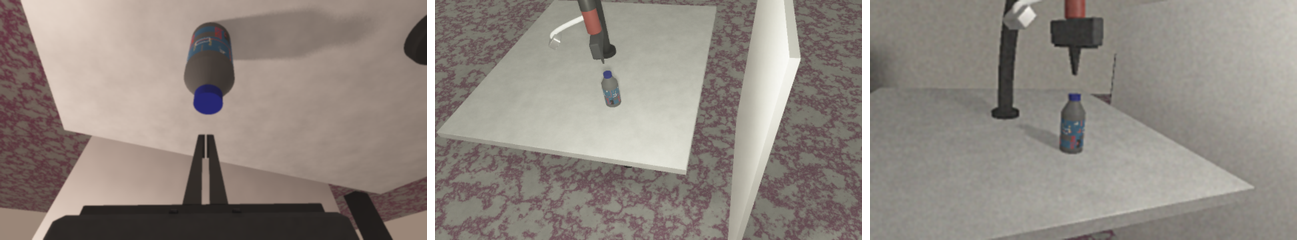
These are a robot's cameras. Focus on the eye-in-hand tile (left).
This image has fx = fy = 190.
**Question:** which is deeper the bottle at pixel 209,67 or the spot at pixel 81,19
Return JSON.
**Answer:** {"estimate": "spot at pixel 81,19"}

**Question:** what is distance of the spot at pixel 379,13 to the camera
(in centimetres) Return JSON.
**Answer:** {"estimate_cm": 25.1}

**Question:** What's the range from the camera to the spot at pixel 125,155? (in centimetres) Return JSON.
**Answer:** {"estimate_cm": 65.2}

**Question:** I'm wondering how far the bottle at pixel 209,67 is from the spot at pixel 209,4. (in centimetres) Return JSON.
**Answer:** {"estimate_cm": 11.0}

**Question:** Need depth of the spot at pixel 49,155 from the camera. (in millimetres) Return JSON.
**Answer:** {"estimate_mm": 2076}

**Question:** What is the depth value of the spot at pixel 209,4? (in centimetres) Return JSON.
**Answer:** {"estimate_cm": 24.6}

